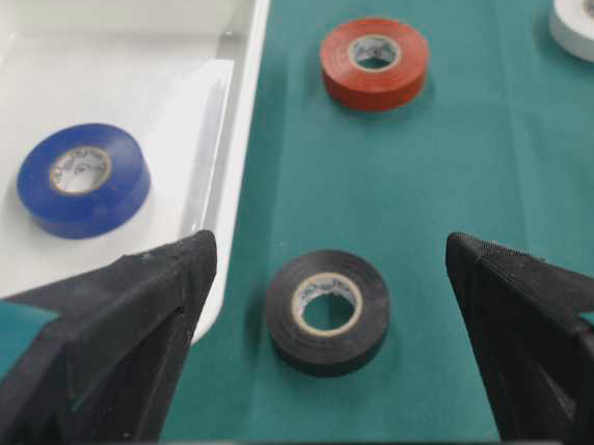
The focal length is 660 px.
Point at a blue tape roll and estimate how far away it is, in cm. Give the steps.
Location: (84, 181)
Edge pixels: (23, 203), (143, 158)
Apparent size = sqrt((143 - 23)**2 + (203 - 158)**2) = 128 px
Physical size ~ 7.4 cm
Distance from the camera = focal length * physical size / apparent size = 660 * 7.4 / 128 = 38.2 cm
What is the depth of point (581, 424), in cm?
9.8
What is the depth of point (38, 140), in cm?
44.2
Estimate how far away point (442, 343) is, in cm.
35.3
